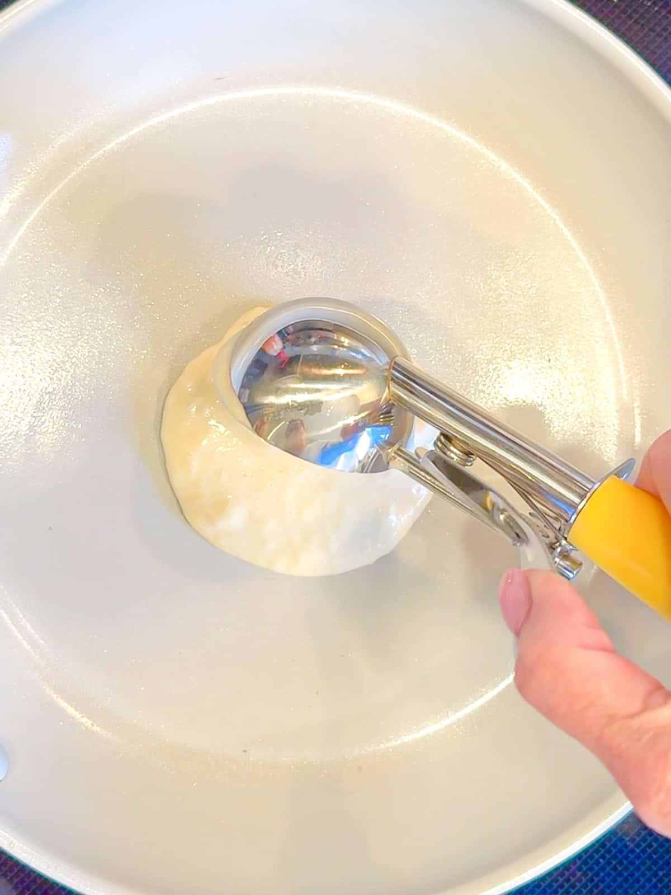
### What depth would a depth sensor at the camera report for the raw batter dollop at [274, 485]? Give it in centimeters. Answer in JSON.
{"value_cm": 37.6}

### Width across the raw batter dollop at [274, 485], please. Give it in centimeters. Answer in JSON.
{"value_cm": 8.5}

